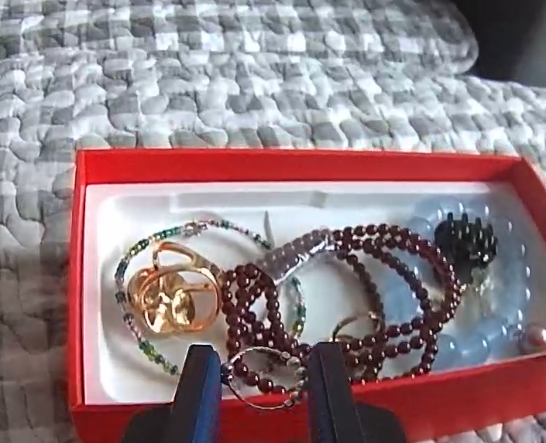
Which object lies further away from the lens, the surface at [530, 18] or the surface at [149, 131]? surface at [530, 18]
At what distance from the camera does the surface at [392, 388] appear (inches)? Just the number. 5.7
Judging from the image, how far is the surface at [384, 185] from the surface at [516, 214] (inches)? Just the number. 2.3
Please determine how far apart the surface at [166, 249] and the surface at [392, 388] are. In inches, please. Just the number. 3.4
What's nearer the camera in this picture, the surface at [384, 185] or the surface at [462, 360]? surface at [462, 360]
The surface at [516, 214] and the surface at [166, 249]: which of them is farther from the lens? surface at [516, 214]
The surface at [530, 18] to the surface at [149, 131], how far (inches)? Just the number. 12.5
